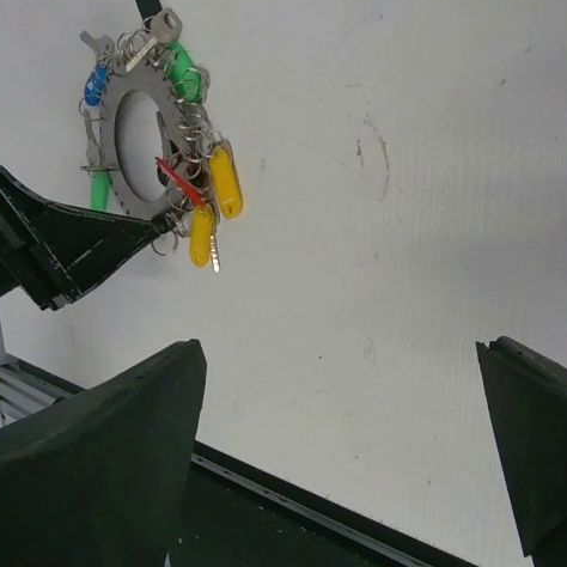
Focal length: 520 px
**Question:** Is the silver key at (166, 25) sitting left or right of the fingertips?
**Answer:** Left.

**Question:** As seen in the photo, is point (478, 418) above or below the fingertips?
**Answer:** Below.

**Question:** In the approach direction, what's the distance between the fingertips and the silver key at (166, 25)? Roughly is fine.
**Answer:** About 0.30 m.

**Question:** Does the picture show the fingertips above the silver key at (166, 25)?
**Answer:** No.

